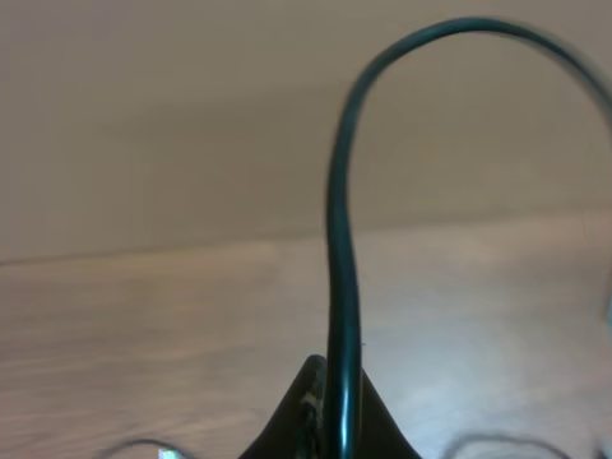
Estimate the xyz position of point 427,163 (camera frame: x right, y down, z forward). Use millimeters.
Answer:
(164, -88, 546)

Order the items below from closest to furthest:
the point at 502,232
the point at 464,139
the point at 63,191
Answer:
the point at 464,139 → the point at 63,191 → the point at 502,232

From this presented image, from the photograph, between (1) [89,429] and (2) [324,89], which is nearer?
(2) [324,89]

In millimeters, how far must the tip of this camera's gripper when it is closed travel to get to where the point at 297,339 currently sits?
495

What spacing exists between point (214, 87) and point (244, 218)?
23.4 cm

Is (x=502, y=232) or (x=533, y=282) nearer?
(x=533, y=282)

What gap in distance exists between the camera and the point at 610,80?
1.452 ft

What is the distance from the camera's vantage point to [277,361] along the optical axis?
0.561 metres

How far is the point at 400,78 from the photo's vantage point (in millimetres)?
432

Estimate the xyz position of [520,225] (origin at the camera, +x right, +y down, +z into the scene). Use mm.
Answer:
(346, -7, 640)

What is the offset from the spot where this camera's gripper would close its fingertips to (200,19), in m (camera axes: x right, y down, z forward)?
(-0.099, -0.219, 0.277)

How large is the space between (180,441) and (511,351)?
17.42 inches

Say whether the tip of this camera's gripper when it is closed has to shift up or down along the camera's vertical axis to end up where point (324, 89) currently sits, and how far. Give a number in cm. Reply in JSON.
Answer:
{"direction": "up", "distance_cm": 18.2}

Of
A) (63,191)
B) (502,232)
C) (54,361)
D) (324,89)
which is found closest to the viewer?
(324,89)

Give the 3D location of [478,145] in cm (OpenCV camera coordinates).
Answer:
(22.4, -10.8, 52.0)

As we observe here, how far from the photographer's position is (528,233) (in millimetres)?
631

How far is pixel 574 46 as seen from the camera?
40.6 cm

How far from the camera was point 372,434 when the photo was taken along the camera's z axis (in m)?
0.060

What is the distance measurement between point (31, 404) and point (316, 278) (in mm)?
408

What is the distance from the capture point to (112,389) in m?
0.562

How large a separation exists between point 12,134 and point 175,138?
17.1 centimetres

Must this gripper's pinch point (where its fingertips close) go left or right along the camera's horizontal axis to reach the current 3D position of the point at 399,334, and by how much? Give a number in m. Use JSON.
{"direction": "right", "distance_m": 0.124}

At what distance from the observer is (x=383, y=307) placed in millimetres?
587

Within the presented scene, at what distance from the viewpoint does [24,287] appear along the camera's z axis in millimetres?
657

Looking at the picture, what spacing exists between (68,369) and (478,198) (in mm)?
633

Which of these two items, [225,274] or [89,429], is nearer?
[89,429]

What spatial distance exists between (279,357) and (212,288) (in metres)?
0.149
